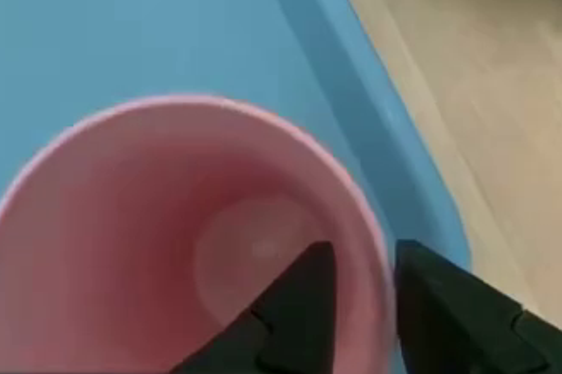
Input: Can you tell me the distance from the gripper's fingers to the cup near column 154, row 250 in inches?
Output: 2.9 inches, roughly.
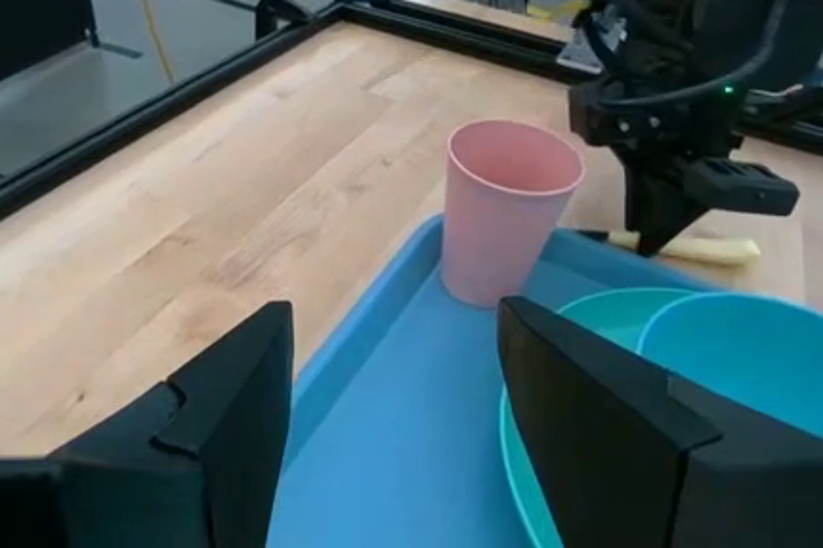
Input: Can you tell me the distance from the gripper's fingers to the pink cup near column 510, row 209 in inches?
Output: 10.7 inches, roughly.
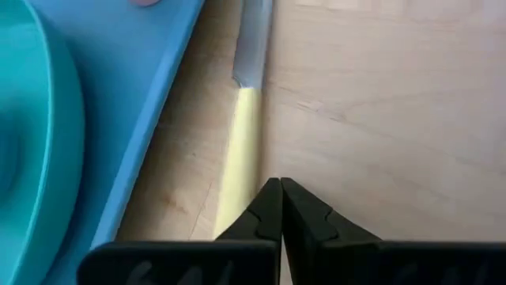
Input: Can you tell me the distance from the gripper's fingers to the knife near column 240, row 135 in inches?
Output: 1.1 inches, roughly.
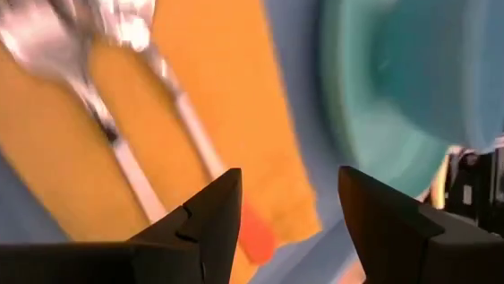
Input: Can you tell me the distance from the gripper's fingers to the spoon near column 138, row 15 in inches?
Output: 3.4 inches, roughly.
